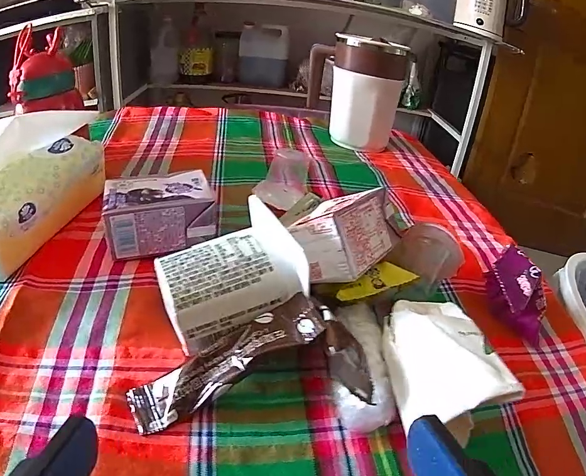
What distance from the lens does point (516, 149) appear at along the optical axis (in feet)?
3.896

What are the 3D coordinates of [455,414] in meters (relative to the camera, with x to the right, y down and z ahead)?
(0.056, 0.056, 0.112)

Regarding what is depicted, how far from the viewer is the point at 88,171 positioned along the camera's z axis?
271mm

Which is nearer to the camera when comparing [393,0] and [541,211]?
[393,0]

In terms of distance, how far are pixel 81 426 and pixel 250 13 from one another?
1356 millimetres

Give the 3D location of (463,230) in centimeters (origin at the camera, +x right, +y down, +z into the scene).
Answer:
(15.5, -1.1, 32.8)

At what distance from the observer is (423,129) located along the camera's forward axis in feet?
4.572

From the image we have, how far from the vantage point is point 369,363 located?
162 millimetres

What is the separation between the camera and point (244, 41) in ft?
3.743

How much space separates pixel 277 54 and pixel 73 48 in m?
0.622

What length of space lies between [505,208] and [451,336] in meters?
1.387

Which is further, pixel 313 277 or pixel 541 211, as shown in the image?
pixel 541 211

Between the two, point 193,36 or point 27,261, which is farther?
point 193,36

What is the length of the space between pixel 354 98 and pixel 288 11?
1.012 metres

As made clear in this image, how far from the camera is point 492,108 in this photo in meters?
1.121

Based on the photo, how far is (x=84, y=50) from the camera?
85.6 cm

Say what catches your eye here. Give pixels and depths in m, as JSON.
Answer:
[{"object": "white-and-brown jug", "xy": [366, 92], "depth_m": 0.409}, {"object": "white carton", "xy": [225, 284], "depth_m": 0.164}, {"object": "brown wrapper", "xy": [230, 362], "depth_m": 0.157}, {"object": "purple snack bag", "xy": [516, 292], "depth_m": 0.207}, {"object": "pink carton", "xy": [344, 243], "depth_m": 0.194}, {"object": "purple box", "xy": [156, 215], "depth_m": 0.224}]

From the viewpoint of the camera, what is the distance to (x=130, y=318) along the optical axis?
193 millimetres
